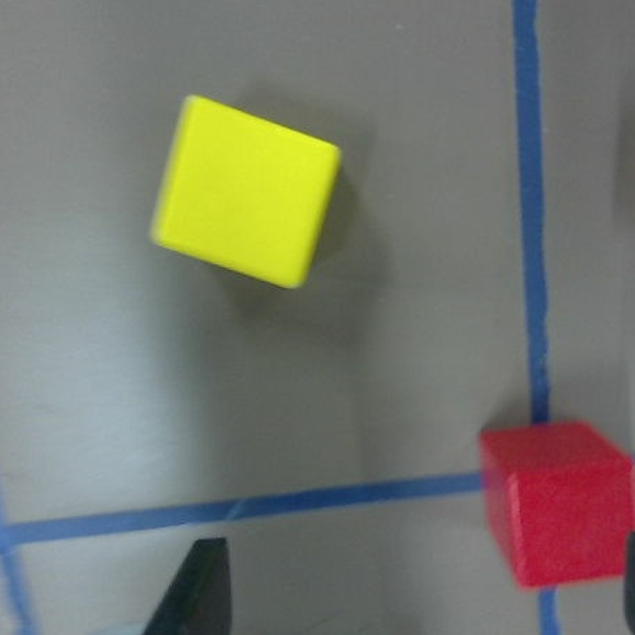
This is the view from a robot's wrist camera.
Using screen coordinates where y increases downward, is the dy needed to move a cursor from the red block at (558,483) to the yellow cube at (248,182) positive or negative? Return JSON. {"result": "negative"}
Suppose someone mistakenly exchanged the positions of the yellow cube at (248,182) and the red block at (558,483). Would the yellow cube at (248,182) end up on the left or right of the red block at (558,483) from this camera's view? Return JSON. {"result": "right"}
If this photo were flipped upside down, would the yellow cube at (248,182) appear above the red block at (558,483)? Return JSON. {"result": "no"}
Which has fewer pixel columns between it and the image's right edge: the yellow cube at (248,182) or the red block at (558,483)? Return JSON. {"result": "the red block"}
